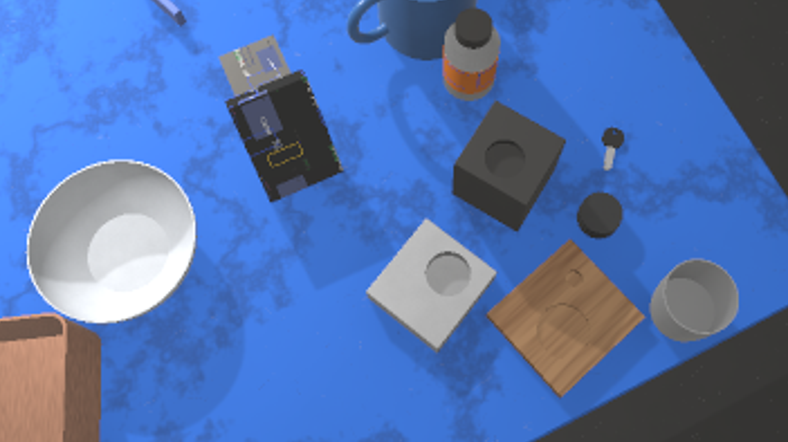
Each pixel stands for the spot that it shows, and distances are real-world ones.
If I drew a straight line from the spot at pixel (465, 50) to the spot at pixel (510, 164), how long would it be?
9.9 cm

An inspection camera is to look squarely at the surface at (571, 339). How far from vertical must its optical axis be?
1 deg

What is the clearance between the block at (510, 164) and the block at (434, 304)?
3.5 cm

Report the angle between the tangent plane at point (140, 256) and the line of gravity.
90 deg

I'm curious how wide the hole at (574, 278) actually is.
1.4 cm

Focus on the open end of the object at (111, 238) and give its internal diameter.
12.7 cm

